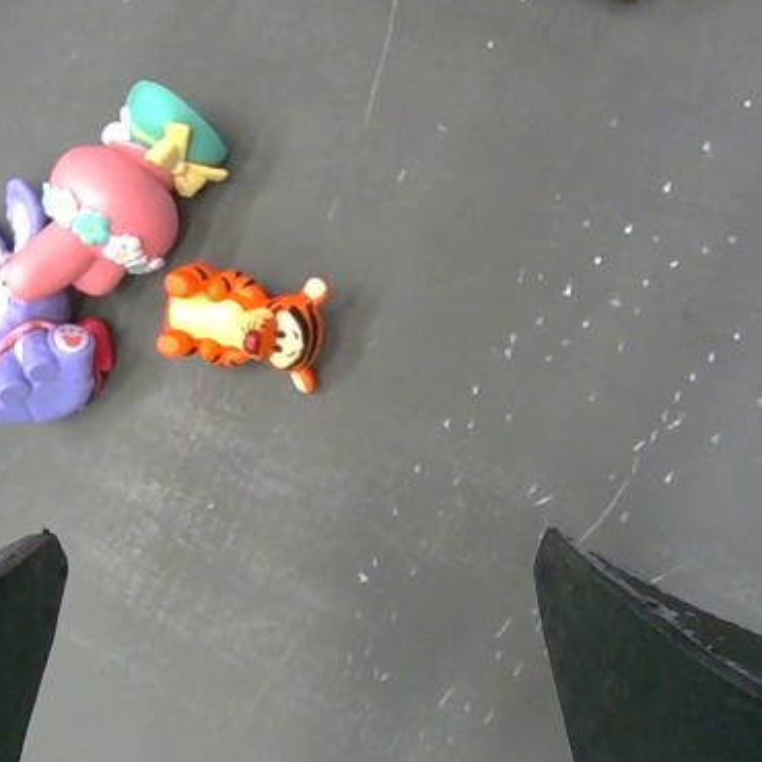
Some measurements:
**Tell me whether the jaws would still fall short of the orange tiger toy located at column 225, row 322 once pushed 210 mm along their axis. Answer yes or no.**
No

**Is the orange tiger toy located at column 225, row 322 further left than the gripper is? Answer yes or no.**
Yes

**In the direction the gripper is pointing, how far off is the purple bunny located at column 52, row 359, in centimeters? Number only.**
9.9

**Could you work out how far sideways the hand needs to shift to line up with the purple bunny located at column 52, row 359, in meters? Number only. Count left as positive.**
0.078

